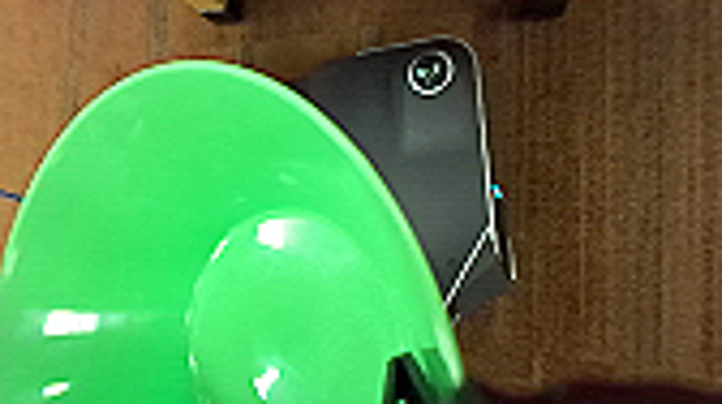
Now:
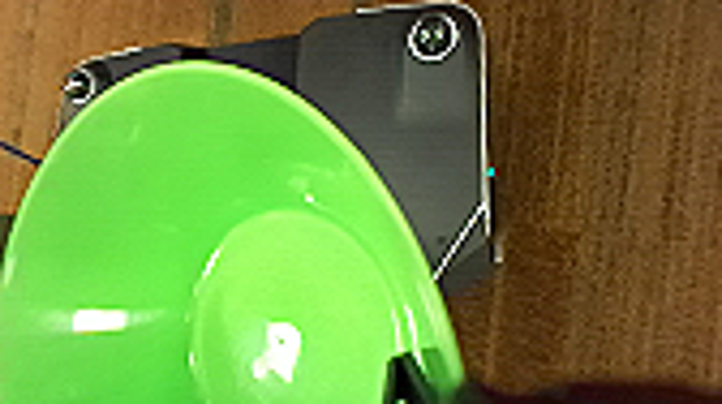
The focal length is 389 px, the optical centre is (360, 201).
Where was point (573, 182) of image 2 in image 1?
[604, 312]
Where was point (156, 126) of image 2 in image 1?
moved
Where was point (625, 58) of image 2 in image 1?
[644, 184]
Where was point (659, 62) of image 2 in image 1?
[681, 188]
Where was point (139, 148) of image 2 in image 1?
moved
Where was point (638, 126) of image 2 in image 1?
[666, 254]
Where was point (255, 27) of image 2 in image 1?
hidden
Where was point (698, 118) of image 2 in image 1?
out of view
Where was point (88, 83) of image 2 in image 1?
hidden
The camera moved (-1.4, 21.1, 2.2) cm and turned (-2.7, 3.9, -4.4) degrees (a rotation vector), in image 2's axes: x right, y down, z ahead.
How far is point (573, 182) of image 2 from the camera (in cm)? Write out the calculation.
Match in image 1: (604, 312)
Lens distortion: small
With the camera's turn undone = (604, 312) rotated by (2.7, -3.9, 4.4) degrees = (558, 305)
Parallax in y = 305 - 182 = 123 px
Pixels from centre = 305 - 201 = 104 px
Depth = (focal length × move down - pixels from centre × move ahead) / parallax = (389 × 21.1 - 104 × 2.2) / 123 = (8207.9 - 228.8) / 123 = 7979.1 / 123 = 64.9 cm
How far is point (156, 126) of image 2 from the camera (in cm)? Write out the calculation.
Match in image 1: it moved, so can't triangulate
Estimated depth ≈ 16.8 cm
